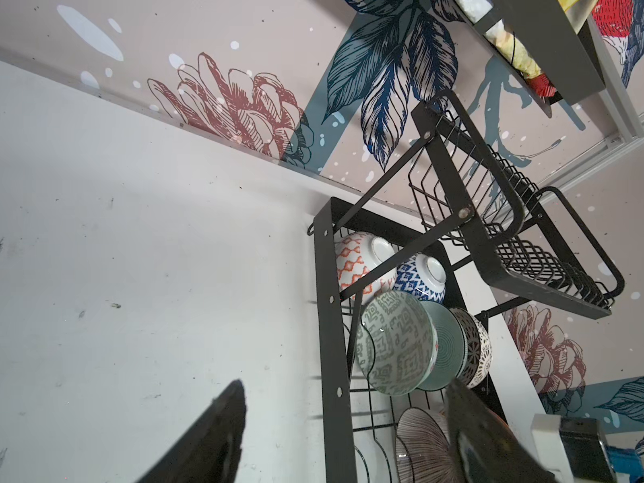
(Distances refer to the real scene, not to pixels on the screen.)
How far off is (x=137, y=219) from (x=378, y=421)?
0.372 meters

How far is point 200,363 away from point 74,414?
3.57 inches

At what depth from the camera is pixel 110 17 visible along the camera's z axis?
0.345 metres

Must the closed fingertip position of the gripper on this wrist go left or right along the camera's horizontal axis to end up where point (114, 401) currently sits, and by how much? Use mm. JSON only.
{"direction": "left", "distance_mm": 179}

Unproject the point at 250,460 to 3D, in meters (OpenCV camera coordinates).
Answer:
(-0.066, 0.194, 0.267)

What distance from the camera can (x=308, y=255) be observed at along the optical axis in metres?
0.430

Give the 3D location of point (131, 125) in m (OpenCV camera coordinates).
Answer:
(-0.250, -0.144, 0.377)

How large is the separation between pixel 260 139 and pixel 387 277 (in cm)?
32.3

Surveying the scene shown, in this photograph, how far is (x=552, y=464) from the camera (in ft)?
0.664

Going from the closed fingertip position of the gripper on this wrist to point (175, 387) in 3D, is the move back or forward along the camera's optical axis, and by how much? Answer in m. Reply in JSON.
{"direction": "forward", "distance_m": 0.170}

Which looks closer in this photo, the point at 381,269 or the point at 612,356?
the point at 381,269

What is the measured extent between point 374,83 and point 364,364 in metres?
0.417

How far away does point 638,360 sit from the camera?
497mm

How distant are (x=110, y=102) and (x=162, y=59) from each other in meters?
0.086

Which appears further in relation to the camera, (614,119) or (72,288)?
(614,119)

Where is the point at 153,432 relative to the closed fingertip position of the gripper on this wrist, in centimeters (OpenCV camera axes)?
(-14.9, 10.2, 14.8)

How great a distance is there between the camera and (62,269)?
0.268 meters

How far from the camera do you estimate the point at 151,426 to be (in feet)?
0.805

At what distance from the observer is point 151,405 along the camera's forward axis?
25.2 cm

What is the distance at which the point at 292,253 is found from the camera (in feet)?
1.362

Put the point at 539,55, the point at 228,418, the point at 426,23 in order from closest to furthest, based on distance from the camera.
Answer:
the point at 228,418 < the point at 539,55 < the point at 426,23

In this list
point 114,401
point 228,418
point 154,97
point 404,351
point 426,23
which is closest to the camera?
point 228,418

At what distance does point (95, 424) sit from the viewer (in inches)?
9.07

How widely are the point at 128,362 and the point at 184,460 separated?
244mm

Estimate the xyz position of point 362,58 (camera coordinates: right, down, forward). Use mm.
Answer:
(64, -268, 414)

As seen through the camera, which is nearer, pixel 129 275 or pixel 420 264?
pixel 129 275

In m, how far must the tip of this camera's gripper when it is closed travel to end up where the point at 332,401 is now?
0.232
